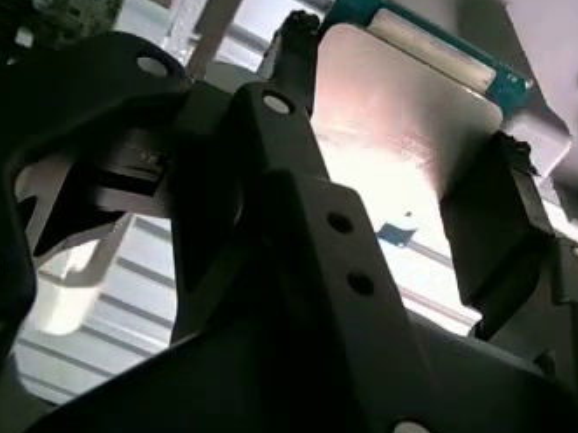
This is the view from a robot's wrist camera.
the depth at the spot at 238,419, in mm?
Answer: 68 mm
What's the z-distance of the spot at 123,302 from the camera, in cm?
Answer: 53.2 cm
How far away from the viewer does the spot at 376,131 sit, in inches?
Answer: 5.8 in
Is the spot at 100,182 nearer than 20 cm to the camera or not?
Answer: yes
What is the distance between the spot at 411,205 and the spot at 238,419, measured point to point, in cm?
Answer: 9.9 cm
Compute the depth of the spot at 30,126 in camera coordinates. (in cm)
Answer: 8.4 cm
